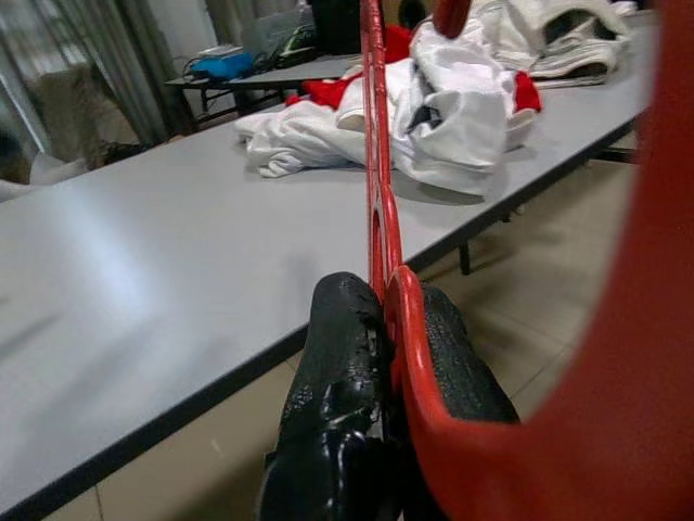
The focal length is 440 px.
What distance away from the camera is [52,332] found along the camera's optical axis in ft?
0.989

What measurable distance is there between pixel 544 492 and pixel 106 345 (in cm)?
28.5

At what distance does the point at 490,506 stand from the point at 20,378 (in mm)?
304

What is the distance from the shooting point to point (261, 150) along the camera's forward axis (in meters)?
0.487

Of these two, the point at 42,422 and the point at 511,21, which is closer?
the point at 42,422

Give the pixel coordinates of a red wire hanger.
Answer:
[373, 163]

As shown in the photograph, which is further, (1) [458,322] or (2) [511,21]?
(2) [511,21]

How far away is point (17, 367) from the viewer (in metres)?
0.274

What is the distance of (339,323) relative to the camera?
0.237 feet

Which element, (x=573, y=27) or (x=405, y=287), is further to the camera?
(x=573, y=27)

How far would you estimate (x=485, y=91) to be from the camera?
1.132 feet

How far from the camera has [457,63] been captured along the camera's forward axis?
469 mm

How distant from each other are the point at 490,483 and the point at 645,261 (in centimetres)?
3.4

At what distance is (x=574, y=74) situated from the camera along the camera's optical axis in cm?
55.3

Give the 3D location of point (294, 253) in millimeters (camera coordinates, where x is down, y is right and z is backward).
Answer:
(-3, -40, -327)

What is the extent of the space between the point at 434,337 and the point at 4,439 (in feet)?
0.844

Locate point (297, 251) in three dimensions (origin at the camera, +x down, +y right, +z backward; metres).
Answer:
(-0.004, -0.038, -0.329)

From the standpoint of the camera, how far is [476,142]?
333mm
